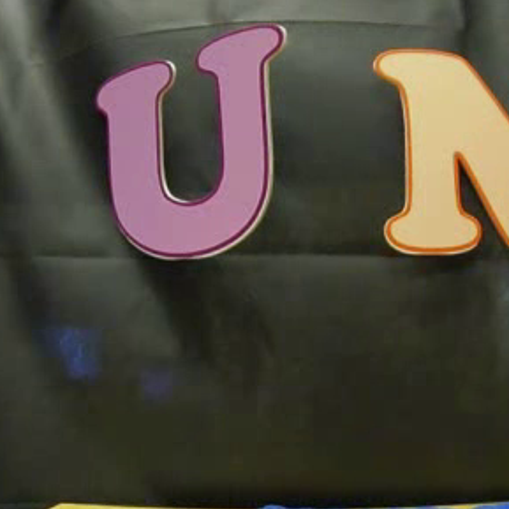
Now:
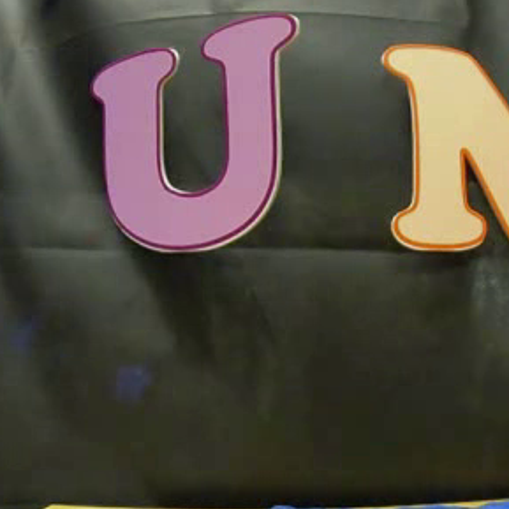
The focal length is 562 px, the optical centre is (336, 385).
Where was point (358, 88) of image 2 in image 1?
[352, 95]
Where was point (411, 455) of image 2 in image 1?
[408, 456]
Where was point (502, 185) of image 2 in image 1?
[497, 188]
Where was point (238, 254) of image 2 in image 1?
[237, 260]
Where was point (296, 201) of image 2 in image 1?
[293, 207]
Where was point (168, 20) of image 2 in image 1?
[167, 32]
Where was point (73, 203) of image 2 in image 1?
[79, 212]
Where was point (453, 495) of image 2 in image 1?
[448, 497]
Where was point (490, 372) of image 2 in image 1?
[487, 374]
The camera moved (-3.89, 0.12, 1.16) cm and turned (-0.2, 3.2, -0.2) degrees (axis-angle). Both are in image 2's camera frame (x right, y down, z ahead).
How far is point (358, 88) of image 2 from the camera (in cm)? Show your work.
Same point in image 1: (352, 95)
Lens distortion: too large to triangulate
Depth by eye: about 61.6 cm
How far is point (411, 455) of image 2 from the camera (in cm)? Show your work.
Same point in image 1: (408, 456)
Lens distortion: too large to triangulate
Depth by eye: about 65.6 cm
